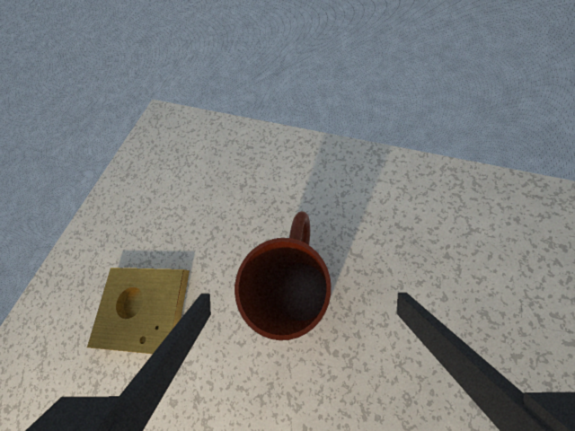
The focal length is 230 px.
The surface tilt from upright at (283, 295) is 90°.
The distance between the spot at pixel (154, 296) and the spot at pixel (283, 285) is 15.3 centimeters.
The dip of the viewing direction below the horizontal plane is 68°.
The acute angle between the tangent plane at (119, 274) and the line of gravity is 90°.
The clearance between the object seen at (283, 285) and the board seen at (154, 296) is 10.7 centimeters.
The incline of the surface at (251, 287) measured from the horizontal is 90°.
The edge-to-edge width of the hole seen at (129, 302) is 3.6 centimeters.
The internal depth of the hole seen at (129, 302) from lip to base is 1.2 centimeters.
